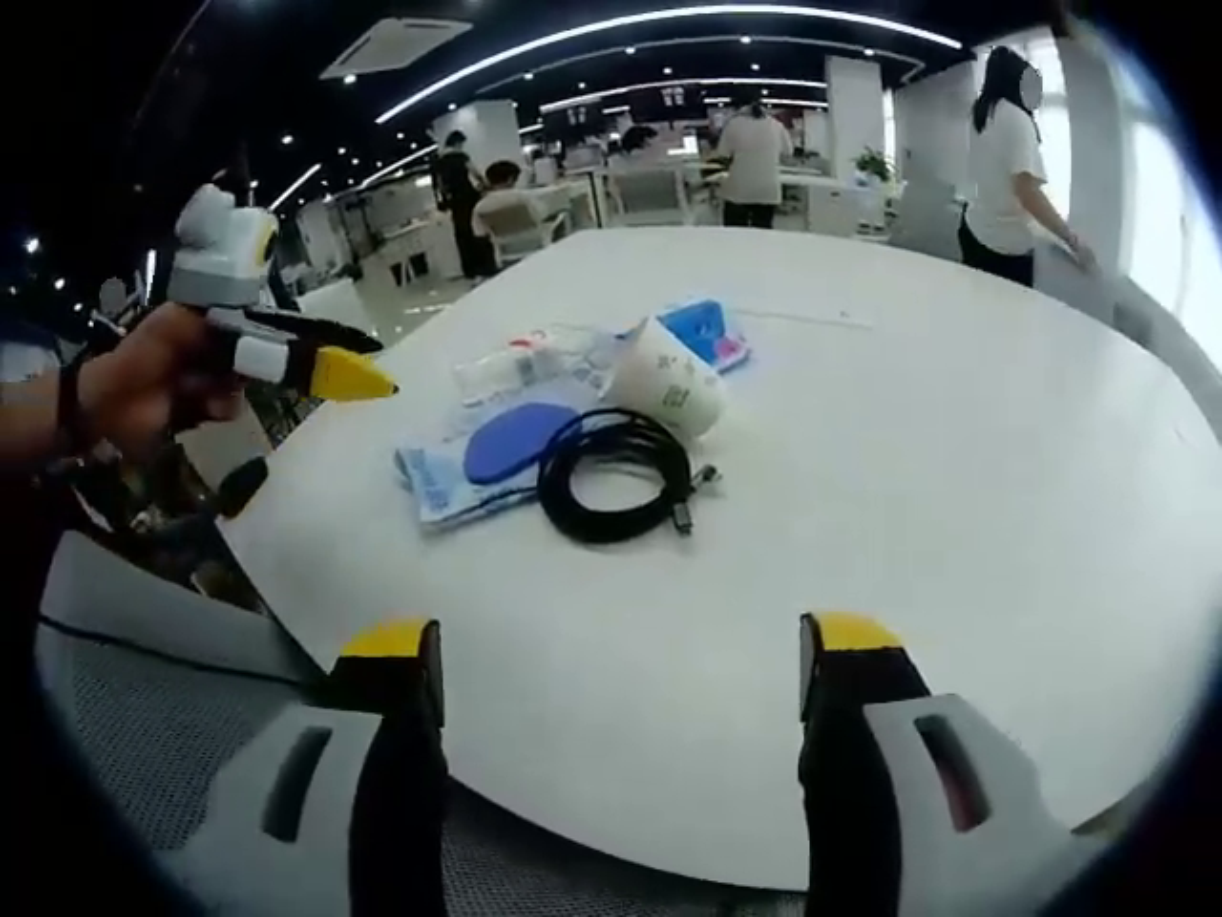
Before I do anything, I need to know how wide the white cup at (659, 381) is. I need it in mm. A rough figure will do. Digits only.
58
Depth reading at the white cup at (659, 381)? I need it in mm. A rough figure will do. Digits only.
281
